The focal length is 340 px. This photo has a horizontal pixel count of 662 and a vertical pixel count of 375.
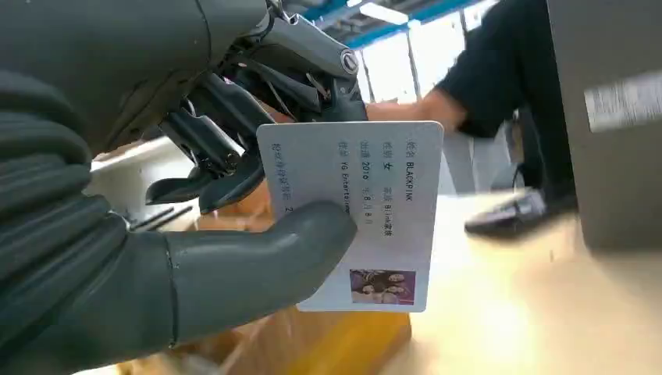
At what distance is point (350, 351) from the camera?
226 mm

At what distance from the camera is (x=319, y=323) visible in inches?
8.11

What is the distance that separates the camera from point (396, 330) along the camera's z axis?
267 mm

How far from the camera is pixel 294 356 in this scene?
0.625ft

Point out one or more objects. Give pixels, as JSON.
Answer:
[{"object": "white card", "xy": [367, 203]}]
